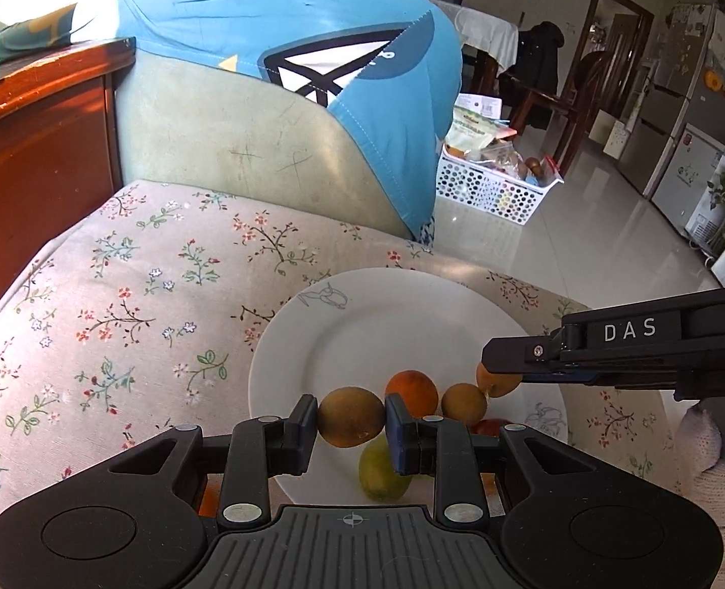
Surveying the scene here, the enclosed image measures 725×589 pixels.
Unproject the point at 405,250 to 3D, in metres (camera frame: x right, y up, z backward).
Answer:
(0.037, 0.038, -0.327)

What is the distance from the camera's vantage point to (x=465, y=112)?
40.04 inches

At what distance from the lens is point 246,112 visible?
11.48 inches

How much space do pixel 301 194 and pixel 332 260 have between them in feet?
0.255

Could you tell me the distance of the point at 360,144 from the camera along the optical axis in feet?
0.943

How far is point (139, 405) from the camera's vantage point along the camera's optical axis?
0.613ft

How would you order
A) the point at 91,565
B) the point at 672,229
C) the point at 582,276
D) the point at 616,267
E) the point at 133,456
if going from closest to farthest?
the point at 91,565
the point at 133,456
the point at 582,276
the point at 616,267
the point at 672,229

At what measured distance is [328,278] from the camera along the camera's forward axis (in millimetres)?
269

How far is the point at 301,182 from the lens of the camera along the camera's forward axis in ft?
1.074

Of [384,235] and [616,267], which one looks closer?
[384,235]

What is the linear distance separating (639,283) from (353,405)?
5.157 ft

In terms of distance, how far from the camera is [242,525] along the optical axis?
5.5 cm

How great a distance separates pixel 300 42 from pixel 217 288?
0.667 feet

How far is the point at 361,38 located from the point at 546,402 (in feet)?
0.973

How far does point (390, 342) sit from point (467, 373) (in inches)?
2.27

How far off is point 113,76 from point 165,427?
33.9cm

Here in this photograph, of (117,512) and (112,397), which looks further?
(112,397)

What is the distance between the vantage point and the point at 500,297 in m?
0.317

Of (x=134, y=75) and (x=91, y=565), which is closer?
(x=91, y=565)

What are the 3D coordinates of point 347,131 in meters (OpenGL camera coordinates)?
(-0.011, 0.131, -0.283)

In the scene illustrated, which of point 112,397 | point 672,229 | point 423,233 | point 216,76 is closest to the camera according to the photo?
point 112,397

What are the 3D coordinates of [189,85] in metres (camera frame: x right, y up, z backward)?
(-0.155, 0.192, -0.279)

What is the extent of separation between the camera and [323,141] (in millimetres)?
298
